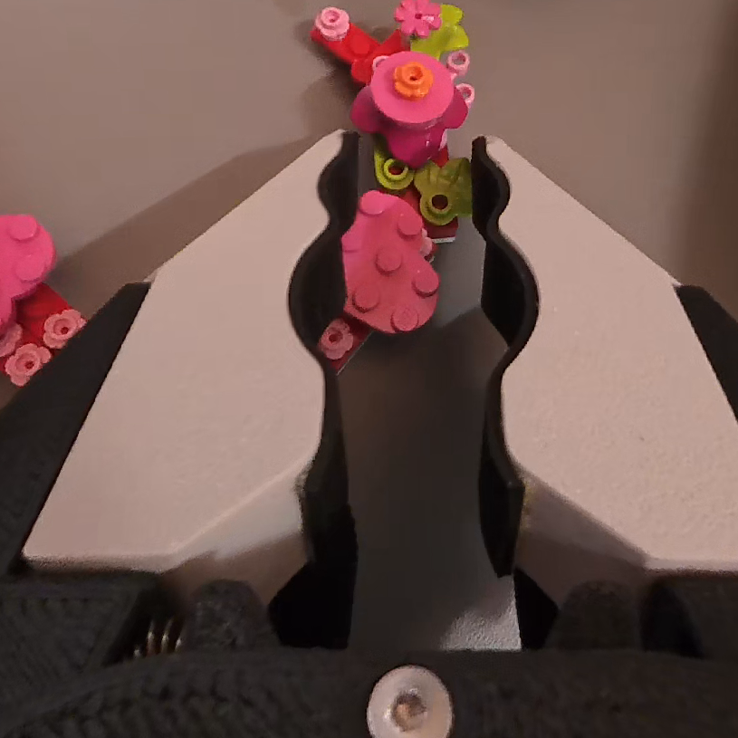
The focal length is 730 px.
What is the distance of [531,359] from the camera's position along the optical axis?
0.276ft

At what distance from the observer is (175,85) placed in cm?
15.9

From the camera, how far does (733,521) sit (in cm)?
6.9

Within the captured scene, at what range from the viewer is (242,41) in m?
0.16

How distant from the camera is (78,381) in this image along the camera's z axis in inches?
3.39

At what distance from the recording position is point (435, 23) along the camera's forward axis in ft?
0.46

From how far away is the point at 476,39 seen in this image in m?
0.17

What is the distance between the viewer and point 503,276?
10.2 centimetres

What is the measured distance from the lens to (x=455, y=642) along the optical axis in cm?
14.9
